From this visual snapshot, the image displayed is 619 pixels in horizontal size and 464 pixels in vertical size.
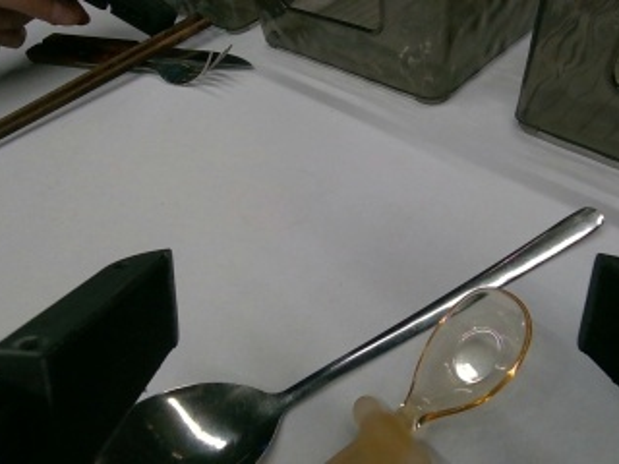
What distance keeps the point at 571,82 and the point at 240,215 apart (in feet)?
0.49

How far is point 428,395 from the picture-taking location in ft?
0.41

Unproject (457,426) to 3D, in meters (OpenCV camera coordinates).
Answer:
(0.043, 0.056, 0.119)

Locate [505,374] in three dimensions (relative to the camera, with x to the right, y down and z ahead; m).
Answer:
(0.058, 0.042, 0.121)

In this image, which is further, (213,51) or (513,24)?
(213,51)

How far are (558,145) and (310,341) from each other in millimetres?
139

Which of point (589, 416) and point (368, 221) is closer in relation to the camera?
point (589, 416)

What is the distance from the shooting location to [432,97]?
0.22 meters

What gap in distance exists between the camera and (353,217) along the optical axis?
0.18 meters

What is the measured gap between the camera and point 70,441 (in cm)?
6.4

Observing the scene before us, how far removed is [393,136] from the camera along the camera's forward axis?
208mm

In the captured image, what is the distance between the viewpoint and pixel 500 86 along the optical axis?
8.52 inches

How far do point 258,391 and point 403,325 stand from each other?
5.2 cm

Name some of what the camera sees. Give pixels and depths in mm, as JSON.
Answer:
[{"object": "spoon", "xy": [360, 352], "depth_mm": 139}]

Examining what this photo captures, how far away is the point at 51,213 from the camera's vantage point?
22.3cm

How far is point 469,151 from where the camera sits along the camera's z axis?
0.622 ft

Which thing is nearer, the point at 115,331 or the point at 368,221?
the point at 115,331

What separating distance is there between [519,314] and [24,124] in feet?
1.02
